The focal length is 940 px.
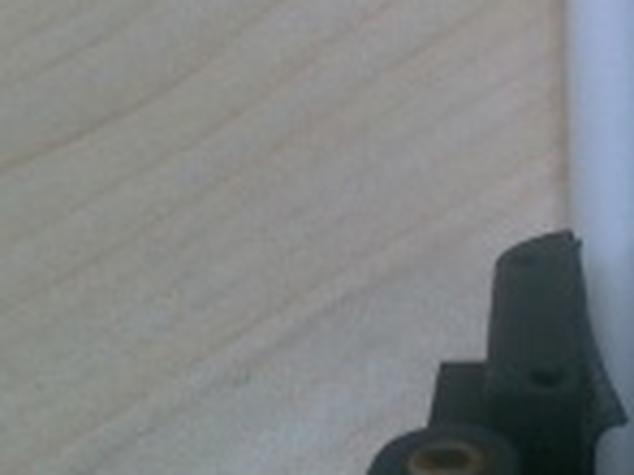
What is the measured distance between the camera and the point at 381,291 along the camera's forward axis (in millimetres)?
116

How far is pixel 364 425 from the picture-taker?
110 millimetres

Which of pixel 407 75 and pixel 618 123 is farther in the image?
pixel 407 75

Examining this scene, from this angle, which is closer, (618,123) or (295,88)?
(618,123)

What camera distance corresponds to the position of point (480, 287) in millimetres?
115

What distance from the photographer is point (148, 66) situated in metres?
0.134

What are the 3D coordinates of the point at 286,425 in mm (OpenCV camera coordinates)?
(-3, 22, 111)

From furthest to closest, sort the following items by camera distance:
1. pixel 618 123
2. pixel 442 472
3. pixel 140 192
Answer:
pixel 140 192 > pixel 618 123 > pixel 442 472

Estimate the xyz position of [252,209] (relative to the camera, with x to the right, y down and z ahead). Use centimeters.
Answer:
(-0.7, -0.4, 12.3)

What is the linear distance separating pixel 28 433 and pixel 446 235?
0.054 m

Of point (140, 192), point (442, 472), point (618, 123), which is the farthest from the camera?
point (140, 192)

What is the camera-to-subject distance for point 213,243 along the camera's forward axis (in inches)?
4.81

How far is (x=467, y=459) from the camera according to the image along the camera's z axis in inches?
2.76

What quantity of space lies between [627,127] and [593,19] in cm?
2.5

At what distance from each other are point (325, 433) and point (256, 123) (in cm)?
4.3

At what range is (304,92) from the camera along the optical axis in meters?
0.129

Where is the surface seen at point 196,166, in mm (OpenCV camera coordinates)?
(-15, -9, 127)

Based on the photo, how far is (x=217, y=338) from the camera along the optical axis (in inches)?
4.61

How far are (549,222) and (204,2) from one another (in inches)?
2.43

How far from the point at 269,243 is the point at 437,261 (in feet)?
0.069

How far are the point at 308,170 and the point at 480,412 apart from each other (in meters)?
0.054

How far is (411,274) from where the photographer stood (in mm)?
117
